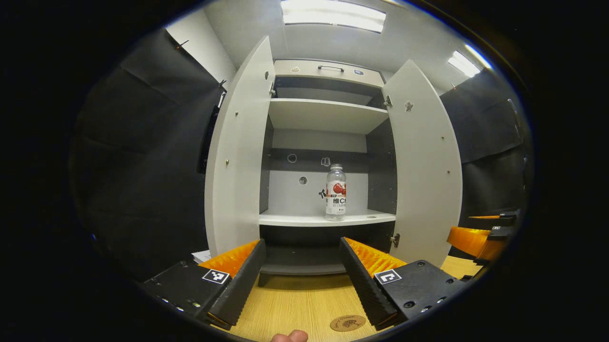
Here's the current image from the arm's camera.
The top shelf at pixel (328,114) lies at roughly 55.1 cm from the camera.
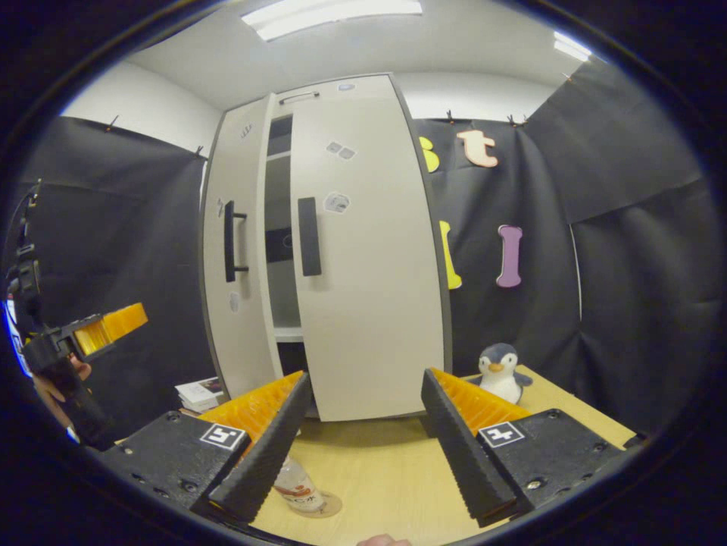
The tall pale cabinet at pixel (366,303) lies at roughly 40.8 cm from the camera.
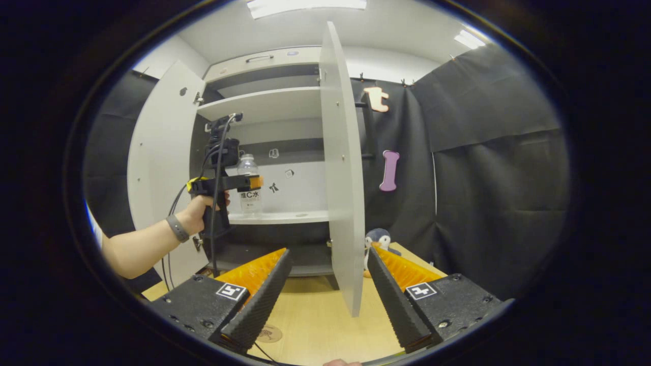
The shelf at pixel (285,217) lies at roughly 46.9 cm from the camera.
